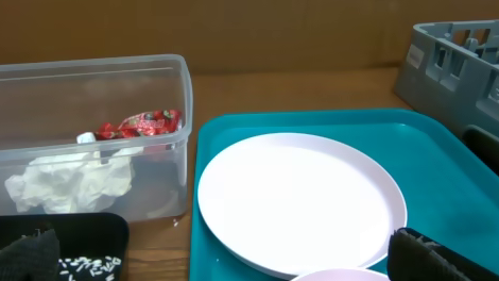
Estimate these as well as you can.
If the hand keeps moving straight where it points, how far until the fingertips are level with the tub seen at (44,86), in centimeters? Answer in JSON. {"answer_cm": 31.7}
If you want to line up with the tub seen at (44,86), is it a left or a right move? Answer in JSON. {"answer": "left"}
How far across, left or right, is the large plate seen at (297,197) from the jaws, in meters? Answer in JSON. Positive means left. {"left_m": -0.072}
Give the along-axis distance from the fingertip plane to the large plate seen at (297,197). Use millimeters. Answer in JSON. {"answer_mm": 201}
